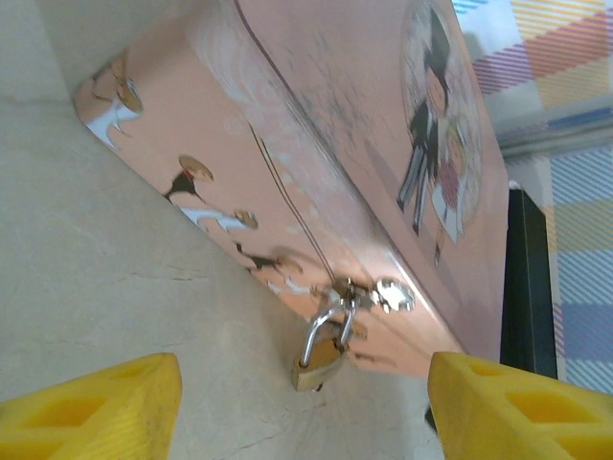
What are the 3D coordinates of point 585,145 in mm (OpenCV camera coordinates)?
(500, -151, 653)

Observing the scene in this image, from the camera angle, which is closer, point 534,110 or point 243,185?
point 243,185

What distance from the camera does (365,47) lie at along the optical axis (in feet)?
0.421

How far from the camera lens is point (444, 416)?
0.085 m

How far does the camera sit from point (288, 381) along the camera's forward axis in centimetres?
20.7

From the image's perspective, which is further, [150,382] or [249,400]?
[249,400]

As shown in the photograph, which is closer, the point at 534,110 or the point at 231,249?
the point at 231,249

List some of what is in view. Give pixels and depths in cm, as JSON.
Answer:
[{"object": "brass padlock", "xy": [321, 360], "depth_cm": 19.5}]

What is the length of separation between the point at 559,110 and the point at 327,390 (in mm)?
650

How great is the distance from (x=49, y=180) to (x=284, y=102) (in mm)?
88

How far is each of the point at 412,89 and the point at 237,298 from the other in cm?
12.4

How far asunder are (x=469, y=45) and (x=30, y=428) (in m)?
0.608

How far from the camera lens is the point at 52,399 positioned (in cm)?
6.9

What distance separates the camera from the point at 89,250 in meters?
0.134

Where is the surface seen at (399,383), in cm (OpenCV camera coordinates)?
(8.2, 12.6, 30.9)

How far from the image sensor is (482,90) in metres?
0.598

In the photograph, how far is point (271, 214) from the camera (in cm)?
13.5

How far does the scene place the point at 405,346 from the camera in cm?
18.7
